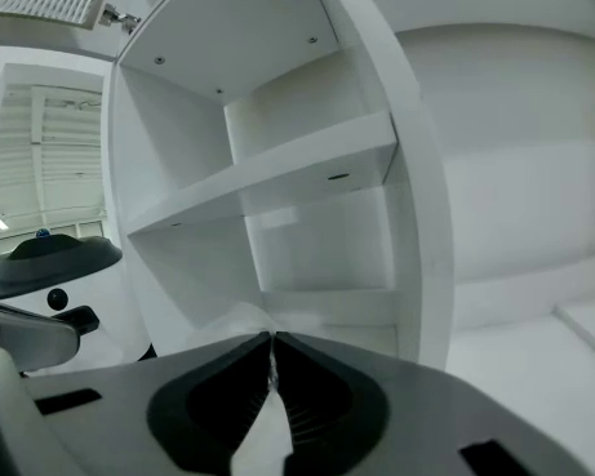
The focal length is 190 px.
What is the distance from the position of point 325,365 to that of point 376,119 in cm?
10.1

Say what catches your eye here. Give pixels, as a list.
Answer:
- pack [225, 328]

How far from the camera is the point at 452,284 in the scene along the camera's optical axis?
0.239 feet

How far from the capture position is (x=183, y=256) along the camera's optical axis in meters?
0.242

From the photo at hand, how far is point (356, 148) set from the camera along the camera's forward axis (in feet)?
0.260

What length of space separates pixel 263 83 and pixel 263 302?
44.4cm

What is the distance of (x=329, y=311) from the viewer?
0.352 meters

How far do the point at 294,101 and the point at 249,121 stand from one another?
0.103m

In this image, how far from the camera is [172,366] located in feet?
0.180

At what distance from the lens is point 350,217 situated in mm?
348

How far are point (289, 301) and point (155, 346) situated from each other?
0.253 meters

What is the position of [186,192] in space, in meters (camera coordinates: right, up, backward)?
(-0.076, 0.032, -0.120)

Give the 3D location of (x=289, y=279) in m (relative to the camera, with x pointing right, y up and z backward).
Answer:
(-0.016, -0.089, -0.416)

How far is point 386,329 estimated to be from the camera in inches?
12.14

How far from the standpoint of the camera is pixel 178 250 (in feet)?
0.773

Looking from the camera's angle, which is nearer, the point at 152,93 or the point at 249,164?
the point at 249,164

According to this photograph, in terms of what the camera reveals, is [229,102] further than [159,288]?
Yes
